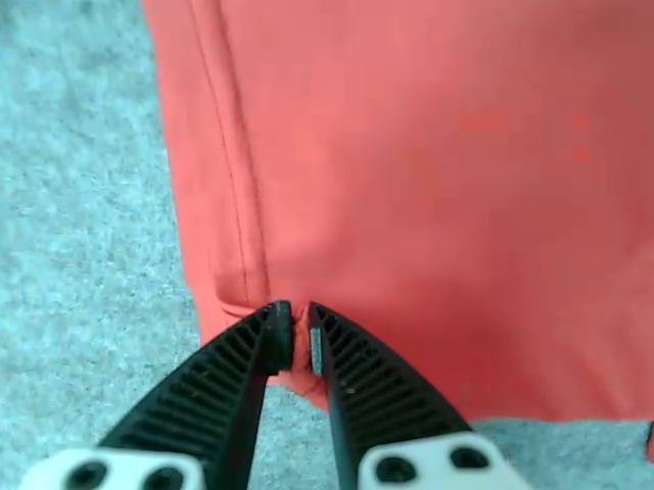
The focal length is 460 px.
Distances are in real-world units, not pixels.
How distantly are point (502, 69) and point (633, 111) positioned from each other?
1.72 inches

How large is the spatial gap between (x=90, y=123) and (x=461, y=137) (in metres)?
0.117

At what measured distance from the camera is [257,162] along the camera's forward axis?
0.152m

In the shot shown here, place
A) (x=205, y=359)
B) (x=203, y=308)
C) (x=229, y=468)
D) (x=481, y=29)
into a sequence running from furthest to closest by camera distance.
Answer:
(x=203, y=308) → (x=481, y=29) → (x=205, y=359) → (x=229, y=468)

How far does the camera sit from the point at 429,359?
0.171 m

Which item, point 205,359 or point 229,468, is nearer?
point 229,468

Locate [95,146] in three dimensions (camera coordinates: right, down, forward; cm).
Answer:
(-7.0, -3.0, 15.0)

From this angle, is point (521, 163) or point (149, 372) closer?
point (521, 163)

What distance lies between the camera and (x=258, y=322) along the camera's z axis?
123mm

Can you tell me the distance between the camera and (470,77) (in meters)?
0.142

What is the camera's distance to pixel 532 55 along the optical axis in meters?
0.139

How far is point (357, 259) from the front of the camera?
6.29 inches

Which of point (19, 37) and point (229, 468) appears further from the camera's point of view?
point (19, 37)

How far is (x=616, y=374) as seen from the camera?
0.564 ft

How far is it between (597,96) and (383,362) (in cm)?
10.9

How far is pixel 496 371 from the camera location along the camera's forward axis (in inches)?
6.84

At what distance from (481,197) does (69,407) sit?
0.179m

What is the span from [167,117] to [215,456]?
0.346ft

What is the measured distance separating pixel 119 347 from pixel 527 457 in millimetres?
176

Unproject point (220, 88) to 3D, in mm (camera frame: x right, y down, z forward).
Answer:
(-29, -47, 143)

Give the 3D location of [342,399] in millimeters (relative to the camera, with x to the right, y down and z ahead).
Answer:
(6, 32, 93)

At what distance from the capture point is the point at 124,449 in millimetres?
80

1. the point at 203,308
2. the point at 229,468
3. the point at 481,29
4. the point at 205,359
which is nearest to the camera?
the point at 229,468
